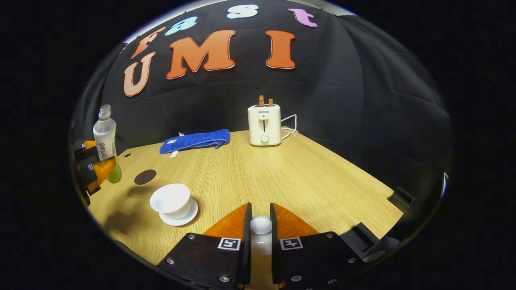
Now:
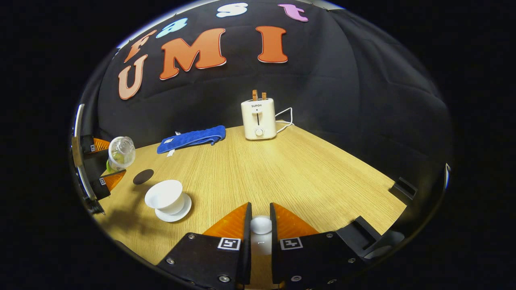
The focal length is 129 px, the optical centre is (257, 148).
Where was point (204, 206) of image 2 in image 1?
[211, 211]
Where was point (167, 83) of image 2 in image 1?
[174, 83]
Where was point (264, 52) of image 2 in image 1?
[272, 58]
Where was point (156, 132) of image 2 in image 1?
[159, 132]
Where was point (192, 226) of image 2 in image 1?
[198, 230]
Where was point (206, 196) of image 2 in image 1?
[212, 201]
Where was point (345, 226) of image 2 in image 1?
[347, 232]
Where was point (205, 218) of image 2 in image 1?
[211, 222]
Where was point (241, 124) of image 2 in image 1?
[246, 129]
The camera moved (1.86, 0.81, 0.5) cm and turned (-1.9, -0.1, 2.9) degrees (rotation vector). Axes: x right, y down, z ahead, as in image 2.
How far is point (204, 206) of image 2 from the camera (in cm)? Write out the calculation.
Match in image 1: (211, 211)
Lens distortion: too large to triangulate
Depth ~ 20.8 cm
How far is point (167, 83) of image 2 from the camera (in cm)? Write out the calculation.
Match in image 1: (174, 83)
Lens distortion: too large to triangulate
Depth ~ 49.0 cm
